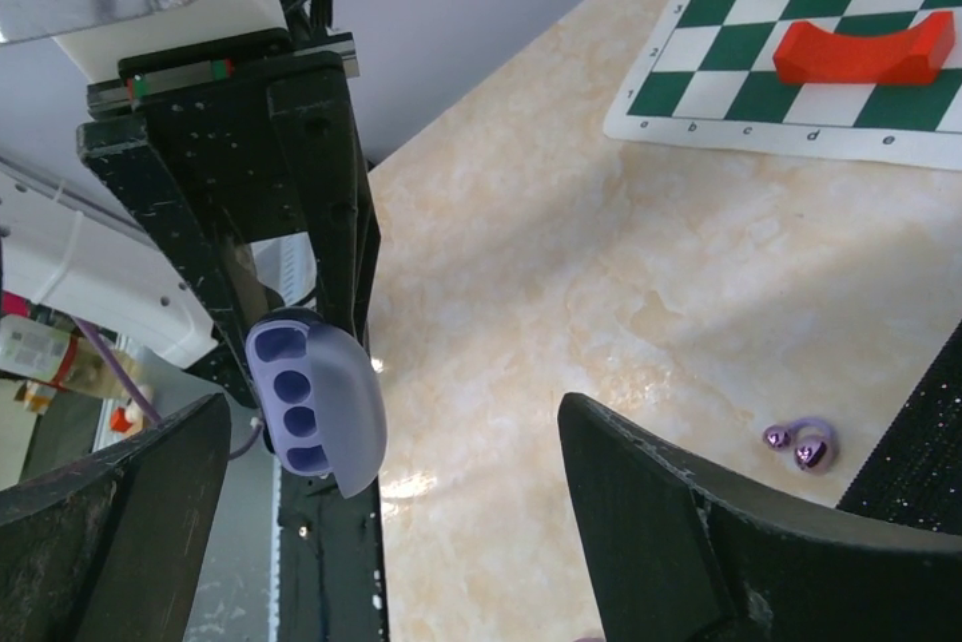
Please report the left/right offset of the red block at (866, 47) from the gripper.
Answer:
From here, 26.0 cm to the right.
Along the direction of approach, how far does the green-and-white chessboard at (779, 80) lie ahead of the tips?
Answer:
Approximately 26.6 cm.
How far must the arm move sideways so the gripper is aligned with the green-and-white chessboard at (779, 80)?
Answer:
Approximately 23.5 cm to the right.
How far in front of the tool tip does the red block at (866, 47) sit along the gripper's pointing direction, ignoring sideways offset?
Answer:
24.4 cm from the fingertips.
